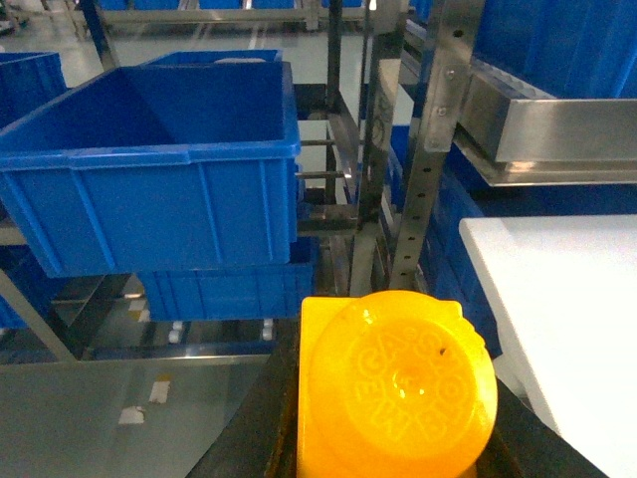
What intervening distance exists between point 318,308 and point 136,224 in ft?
1.466

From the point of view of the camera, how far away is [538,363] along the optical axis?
403mm

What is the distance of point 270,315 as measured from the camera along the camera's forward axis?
3.380 ft

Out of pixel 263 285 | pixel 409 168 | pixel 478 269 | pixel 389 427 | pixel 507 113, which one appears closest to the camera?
pixel 389 427

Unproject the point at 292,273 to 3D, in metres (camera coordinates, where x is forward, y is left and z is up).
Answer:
(0.949, 0.084, -0.058)

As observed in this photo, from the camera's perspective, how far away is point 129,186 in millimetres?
436

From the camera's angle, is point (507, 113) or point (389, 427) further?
point (507, 113)

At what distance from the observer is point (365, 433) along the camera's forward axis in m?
0.061

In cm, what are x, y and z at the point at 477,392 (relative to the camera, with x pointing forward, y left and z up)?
(6.5, -2.4, -2.3)

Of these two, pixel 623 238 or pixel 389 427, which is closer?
pixel 389 427

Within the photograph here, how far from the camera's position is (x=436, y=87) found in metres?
0.546

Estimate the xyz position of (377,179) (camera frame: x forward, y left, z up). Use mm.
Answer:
(628, -78, 108)

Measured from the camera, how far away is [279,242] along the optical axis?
1.663 ft

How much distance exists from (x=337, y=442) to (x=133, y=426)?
1.247 meters

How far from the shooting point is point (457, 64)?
0.525m

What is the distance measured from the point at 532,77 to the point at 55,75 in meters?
1.251

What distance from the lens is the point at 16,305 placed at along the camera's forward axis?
784 mm

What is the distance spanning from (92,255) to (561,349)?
1.794ft

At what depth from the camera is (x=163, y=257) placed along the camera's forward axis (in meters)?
0.499

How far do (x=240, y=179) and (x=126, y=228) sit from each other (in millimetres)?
151

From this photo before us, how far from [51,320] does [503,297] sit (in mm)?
888

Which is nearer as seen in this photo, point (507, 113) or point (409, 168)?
point (507, 113)

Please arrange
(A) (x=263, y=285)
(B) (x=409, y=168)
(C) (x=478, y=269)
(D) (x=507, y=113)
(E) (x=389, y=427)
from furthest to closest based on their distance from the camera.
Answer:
(A) (x=263, y=285)
(B) (x=409, y=168)
(C) (x=478, y=269)
(D) (x=507, y=113)
(E) (x=389, y=427)
